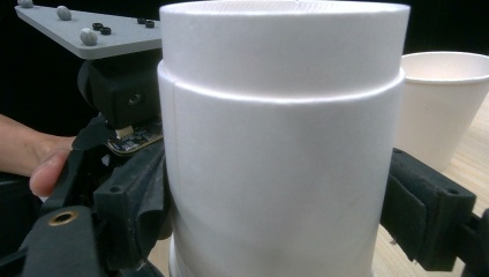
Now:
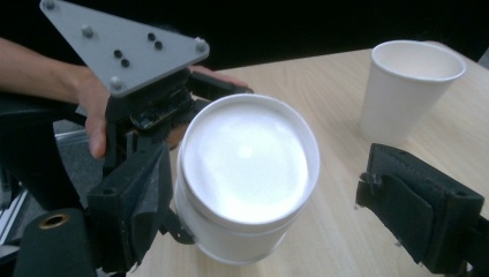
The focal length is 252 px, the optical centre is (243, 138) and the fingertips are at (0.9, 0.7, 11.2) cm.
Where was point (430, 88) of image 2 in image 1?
[470, 89]
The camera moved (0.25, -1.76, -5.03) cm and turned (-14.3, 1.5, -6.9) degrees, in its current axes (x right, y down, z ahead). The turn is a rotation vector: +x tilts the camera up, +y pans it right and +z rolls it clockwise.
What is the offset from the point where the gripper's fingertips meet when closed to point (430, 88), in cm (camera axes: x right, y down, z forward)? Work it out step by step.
Match in image 1: (470, 89)
Lens distortion: small
Without the rotation = (470, 89) rotated by (14.3, -1.5, 6.9) degrees = (482, 51)
Disparity in x = 482 - 430 = 52 px
Pixels from centre = 482 - 243 = 239 px
Depth = (focal length · move right - pixels from centre · move ahead) / disparity = (252 · 0.25 - 239 · (-5.03)) / 52 = (63 - (-1202.17)) / 52 = 1265.17 / 52 = 24.3 cm
Right of the camera ≈ 18.3 cm
Down from the camera ≈ -4.9 cm
From the fingertips = (right, down, depth) - fingertips = (18.3, -4.9, 24.3) - (0.9, 0.7, 11.2) = (17.4, -5.6, 13.1) cm
Would the fingertips close on that exact spot? no
